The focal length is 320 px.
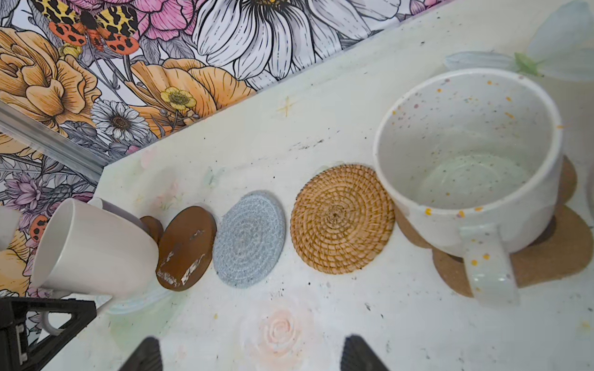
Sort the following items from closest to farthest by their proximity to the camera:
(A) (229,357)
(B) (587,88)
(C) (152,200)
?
1. (B) (587,88)
2. (A) (229,357)
3. (C) (152,200)

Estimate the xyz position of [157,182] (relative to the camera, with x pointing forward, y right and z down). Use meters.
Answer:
(0.542, -0.257, -0.004)

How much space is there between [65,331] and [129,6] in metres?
0.38

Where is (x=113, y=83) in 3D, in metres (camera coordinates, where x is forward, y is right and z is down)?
(0.522, -0.334, -0.172)

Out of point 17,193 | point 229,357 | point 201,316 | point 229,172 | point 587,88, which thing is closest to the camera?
point 587,88

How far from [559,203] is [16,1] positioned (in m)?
0.65

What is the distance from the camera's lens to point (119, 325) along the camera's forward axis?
0.43 meters

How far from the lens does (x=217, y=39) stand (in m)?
0.45

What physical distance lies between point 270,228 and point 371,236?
11.3 cm

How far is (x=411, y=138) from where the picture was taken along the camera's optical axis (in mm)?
244

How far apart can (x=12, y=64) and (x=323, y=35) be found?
0.54m

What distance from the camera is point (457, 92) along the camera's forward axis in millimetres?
220

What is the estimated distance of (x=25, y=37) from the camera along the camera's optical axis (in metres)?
0.44

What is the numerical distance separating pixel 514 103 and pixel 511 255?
3.91 inches

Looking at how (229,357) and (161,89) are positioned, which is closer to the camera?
(229,357)

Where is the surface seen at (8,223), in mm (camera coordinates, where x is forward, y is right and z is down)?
(233, -243, 30)

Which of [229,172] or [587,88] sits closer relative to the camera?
[587,88]

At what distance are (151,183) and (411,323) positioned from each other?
18.48 inches

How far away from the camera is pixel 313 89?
0.43m

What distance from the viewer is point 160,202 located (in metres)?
0.51

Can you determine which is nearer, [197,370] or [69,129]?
[197,370]

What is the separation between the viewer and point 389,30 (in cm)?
40.0

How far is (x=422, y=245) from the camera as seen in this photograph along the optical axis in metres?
0.28
